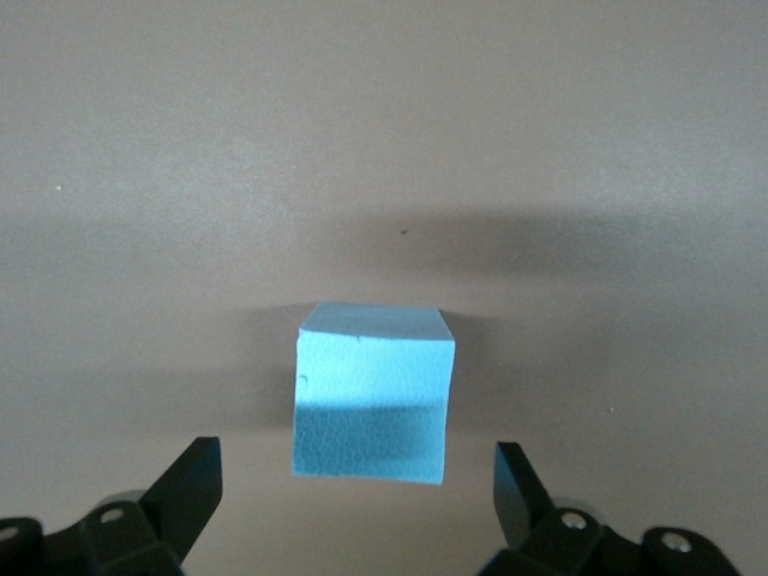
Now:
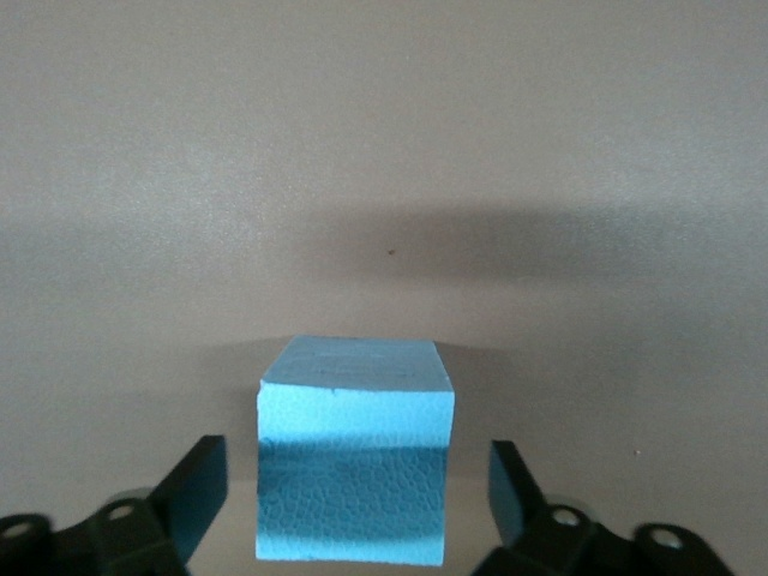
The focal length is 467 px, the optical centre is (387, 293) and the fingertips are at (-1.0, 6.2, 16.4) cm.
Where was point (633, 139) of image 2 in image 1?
[612, 140]
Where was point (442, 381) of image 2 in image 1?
[445, 334]
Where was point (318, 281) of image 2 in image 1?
[341, 256]
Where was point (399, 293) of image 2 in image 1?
[409, 268]
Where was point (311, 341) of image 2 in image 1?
[335, 305]
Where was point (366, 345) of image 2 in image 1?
[381, 309]
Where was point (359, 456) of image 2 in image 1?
[378, 392]
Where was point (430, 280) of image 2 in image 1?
[436, 257]
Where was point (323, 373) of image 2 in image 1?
[348, 327]
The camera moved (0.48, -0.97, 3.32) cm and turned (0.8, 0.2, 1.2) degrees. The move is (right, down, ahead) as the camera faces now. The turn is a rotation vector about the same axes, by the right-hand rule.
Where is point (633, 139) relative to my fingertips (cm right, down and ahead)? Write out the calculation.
Same point in image 1: (612, 140)
Lens distortion: small
With the camera's turn undone = (612, 140) rotated by (-0.8, -0.2, -1.2) degrees = (606, 143)
Parallax in x = 606 − 633 = -27 px
Pixels from centre = 606 − 387 = 219 px
Depth = (focal length × move right − pixels from centre × move ahead) ÷ parallax = (467 × 0.48 − 219 × 3.32) ÷ (-27) = (224.16 − 727.08) ÷ (-27) = -502.92 ÷ (-27) = 18.6 cm
Right of the camera = (x − centre x) × depth ÷ focal length = (633 − 387) × 18.6 ÷ 467 = 9.8 cm
Down from the camera = (y − centre y) × depth ÷ focal length = (139 − 293) × 18.6 ÷ 467 = -6.1 cm
Offset = (right, down, depth) − fingertips = (9.8, -6.1, 18.6) − (-1.0, 6.2, 16.4) = (10.8, -12.3, 2.2) cm
Between the fingers? no
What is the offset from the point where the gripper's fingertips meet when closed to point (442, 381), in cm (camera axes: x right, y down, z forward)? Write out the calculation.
Same point in image 1: (445, 334)
Lens distortion: small
With the camera's turn undone = (445, 334) rotated by (-0.8, -0.2, -1.2) degrees = (444, 339)
Parallax in y = 339 − 381 = -42 px
Pixels from centre = 339 − 293 = 46 px
Depth = (focal length × move down − pixels from centre × move ahead) ÷ parallax = (467 × (-0.97) − 46 × 3.32) ÷ (-42) = (-452.99 − 152.72) ÷ (-42) = -605.71 ÷ (-42) = 14.4 cm
Right of the camera = (x − centre x) × depth ÷ focal length = (442 − 387) × 14.4 ÷ 467 = 1.7 cm
Down from the camera = (y − centre y) × depth ÷ focal length = (381 − 293) × 14.4 ÷ 467 = 2.7 cm
Offset = (right, down, depth) − fingertips = (1.7, 2.7, 14.4) − (-1.0, 6.2, 16.4) = (2.7, -3.5, -2.0) cm
Between the fingers? no
